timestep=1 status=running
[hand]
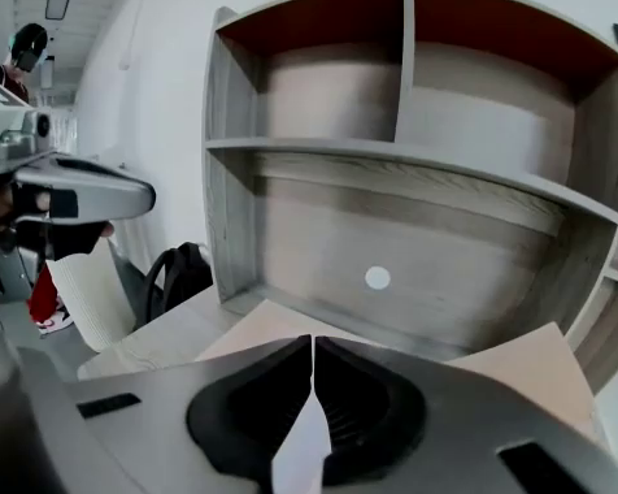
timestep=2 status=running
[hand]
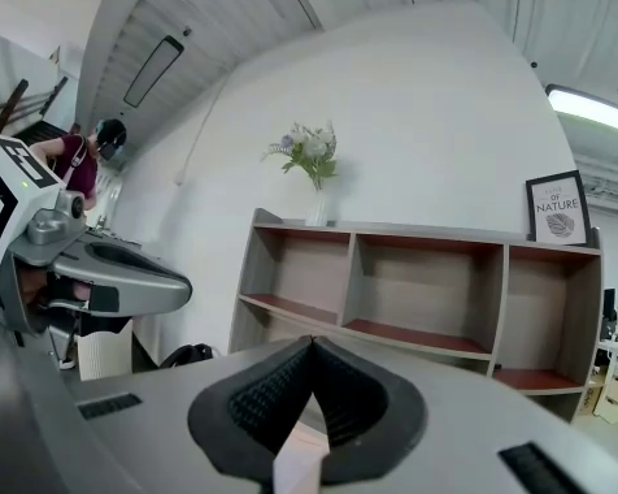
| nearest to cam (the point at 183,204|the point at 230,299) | The point at 230,299. |
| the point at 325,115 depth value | 75 cm. |
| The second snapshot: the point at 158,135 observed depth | 214 cm. |
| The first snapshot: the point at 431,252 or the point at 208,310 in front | The point at 431,252. |
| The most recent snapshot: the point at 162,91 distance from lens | 175 cm. |
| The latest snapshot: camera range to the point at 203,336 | 81 cm. |
